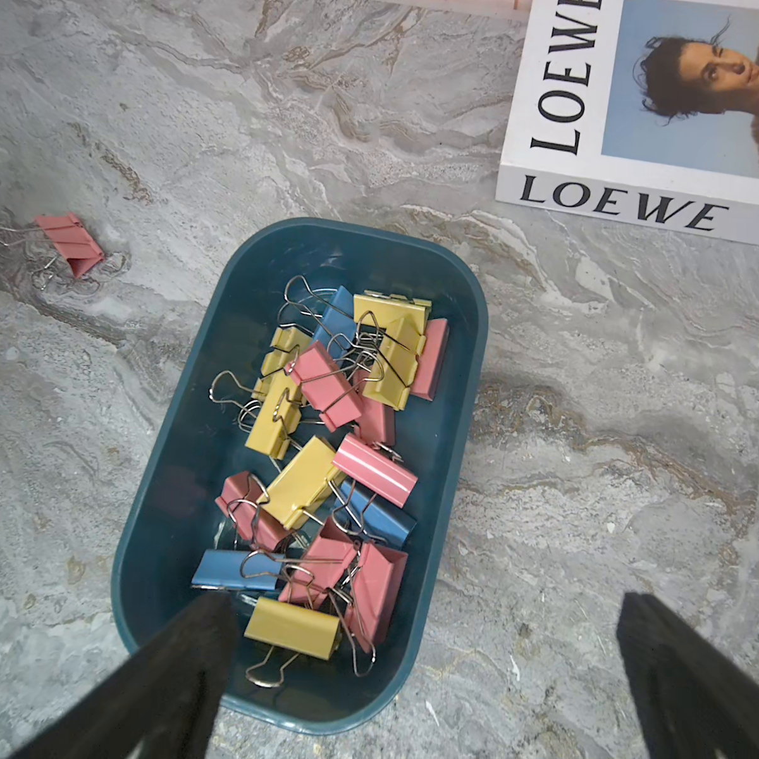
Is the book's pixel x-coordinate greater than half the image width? Yes.
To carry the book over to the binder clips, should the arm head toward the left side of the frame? Yes.
